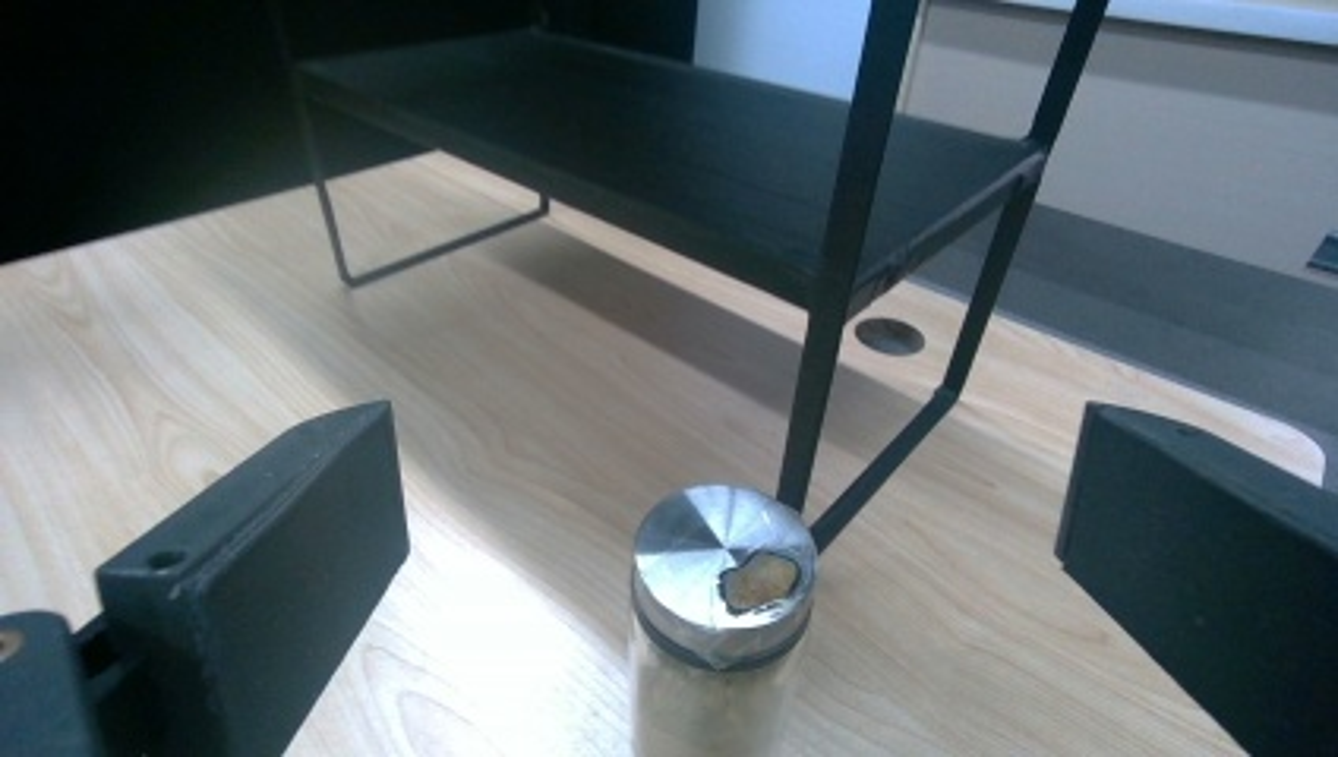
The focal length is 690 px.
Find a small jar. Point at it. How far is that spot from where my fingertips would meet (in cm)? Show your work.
Where the fingertips would meet: at (721, 431), depth ≈ 11.2 cm
Small jar: at (727, 553), depth ≈ 23.5 cm
Ahead = object depth − fingertip depth = 23.5 − 11.2 = 12.3 cm
Right of the fingertips ≈ 1.2 cm
Down from the fingertips ≈ 5.1 cm
Total distance = √(ahead² + right² + down²) = √(12.3² + 1.2² + 5.1²) = 13.4 cm
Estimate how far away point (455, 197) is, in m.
0.802
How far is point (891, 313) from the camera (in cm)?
61.9
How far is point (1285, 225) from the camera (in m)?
1.274
